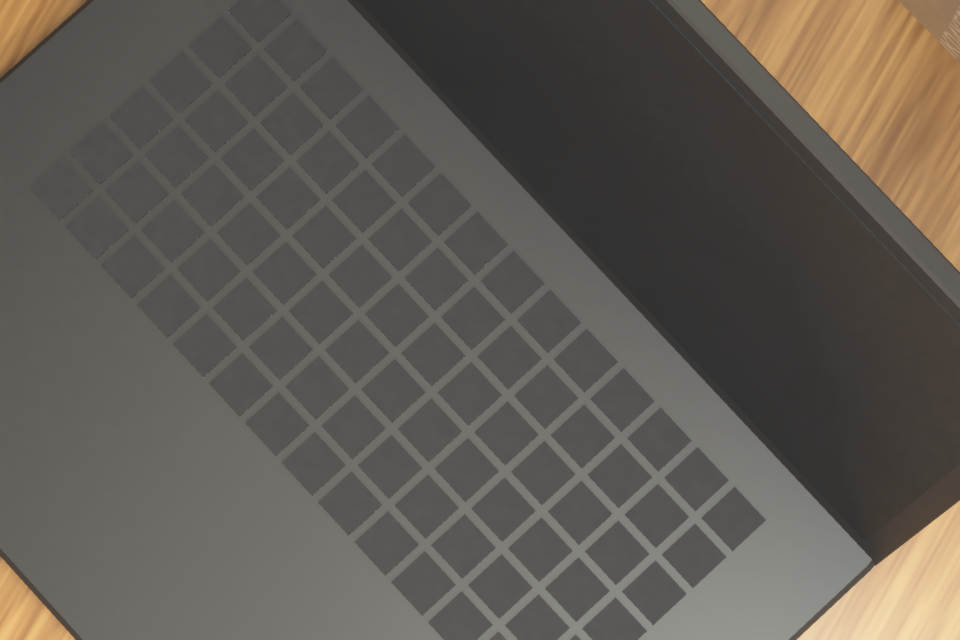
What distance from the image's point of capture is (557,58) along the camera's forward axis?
107.2 cm

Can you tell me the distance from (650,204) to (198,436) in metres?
0.188

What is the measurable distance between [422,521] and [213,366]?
92mm

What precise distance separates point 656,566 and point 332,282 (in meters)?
0.152

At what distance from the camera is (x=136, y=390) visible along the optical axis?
1.167 meters

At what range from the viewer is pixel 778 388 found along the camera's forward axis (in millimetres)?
1117

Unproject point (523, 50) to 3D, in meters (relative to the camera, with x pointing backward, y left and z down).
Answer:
(-1.090, -0.014, -0.089)

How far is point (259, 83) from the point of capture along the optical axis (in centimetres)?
118.1

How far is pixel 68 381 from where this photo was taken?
1167mm

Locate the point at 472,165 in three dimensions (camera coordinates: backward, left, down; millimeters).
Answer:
(-1178, 3, -55)

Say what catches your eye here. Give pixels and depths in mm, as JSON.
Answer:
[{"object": "laptop", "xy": [451, 328], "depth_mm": 1169}]

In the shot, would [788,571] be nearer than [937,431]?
No

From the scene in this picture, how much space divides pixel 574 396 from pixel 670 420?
35 mm

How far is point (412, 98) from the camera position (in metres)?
1.181

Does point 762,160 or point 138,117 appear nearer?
point 762,160

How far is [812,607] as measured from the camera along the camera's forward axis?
115.6 cm

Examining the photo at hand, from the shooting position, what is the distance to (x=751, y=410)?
115.0 cm

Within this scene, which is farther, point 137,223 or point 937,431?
point 137,223
